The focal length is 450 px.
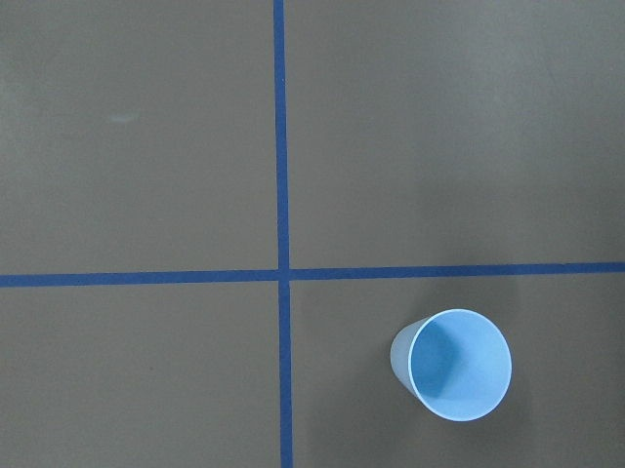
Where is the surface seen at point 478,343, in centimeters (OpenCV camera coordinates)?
(13.4, 8.7, 36.7)

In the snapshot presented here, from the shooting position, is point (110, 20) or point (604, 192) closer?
point (110, 20)

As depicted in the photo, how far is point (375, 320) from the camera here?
16.30 inches

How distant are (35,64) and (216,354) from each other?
313mm

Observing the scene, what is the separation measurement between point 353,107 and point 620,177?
0.285 m

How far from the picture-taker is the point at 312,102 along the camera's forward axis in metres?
0.439

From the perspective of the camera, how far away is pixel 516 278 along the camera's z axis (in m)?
0.435

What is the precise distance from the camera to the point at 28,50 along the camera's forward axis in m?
0.416

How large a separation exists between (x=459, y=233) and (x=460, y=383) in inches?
5.55

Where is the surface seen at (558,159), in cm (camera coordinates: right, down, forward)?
(25.0, -7.8, 46.1)

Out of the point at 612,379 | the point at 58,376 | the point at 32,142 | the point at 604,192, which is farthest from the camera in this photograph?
the point at 604,192

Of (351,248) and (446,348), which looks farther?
(351,248)

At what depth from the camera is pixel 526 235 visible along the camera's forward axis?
443mm

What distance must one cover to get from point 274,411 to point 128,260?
0.595 ft

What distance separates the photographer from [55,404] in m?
0.370

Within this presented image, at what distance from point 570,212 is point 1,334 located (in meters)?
0.532

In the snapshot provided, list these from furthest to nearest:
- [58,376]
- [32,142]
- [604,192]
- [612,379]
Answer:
1. [604,192]
2. [612,379]
3. [32,142]
4. [58,376]

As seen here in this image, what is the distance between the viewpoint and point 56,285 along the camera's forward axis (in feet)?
1.255

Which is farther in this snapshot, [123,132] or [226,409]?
[123,132]

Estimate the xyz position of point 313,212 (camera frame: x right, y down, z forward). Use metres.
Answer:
(0.001, -0.022, 0.421)

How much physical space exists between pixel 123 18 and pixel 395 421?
0.449 meters

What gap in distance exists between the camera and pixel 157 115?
16.54 inches

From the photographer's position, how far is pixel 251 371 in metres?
0.391
